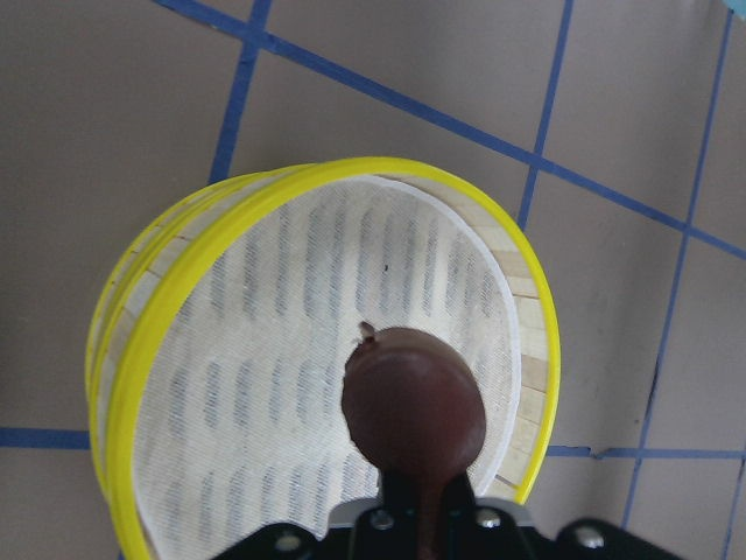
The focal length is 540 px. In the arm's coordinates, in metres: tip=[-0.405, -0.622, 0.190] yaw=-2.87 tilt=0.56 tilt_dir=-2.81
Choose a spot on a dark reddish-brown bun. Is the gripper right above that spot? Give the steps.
Dark reddish-brown bun: at (410, 408)
Spot straight below the gripper: (285, 393)
Offset right in the picture: about -0.019 m (as if seen from straight overhead; perspective puts the point's pixel right of the landing spot)
Offset up in the picture: about 0.030 m (as if seen from straight overhead; perspective puts the point's pixel below the landing spot)
Picture right, in the arm's axes = (cos(yaw), sin(yaw)) = (cos(-2.87), sin(-2.87)) = (-0.963, -0.268)
Picture up, in the arm's axes = (-sin(yaw), cos(yaw)) = (0.268, -0.963)
Move = offset right * picture right + offset up * picture up = -0.019 * (-0.963, -0.268) + 0.030 * (0.268, -0.963) = (0.026, -0.024) m
Goal = tip + move = (-0.405, -0.622) + (0.026, -0.024) = (-0.379, -0.646) m
Distance to move = sqrt(0.026^2 + (-0.024)^2) = 0.035 m
Lined up (within 0.02 m)? 0.035 >= 0.02, so no
